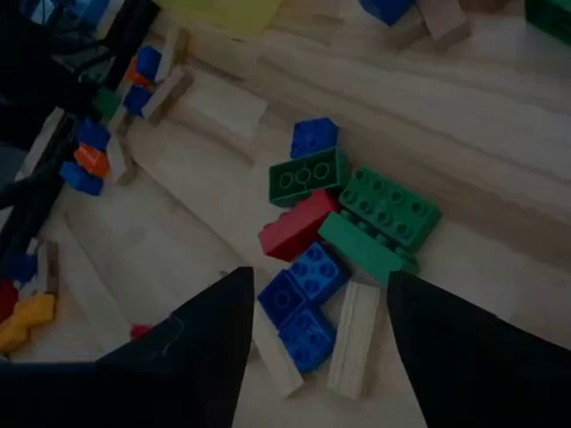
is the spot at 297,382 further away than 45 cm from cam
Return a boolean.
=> False
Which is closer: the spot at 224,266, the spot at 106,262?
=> The spot at 224,266.
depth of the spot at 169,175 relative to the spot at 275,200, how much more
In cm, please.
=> 13.0 cm.
